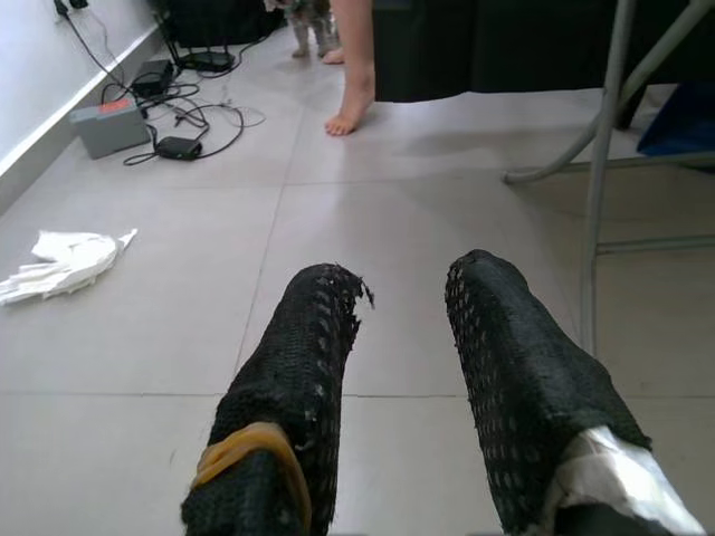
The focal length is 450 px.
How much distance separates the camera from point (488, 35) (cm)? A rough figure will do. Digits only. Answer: 98
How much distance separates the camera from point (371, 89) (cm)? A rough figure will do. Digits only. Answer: 128
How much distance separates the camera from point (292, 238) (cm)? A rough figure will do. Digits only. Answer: 103
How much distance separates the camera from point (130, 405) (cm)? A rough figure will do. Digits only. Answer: 79
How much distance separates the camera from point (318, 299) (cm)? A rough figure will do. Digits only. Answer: 8
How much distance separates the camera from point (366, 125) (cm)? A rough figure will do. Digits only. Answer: 136
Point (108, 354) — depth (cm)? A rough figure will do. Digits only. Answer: 86
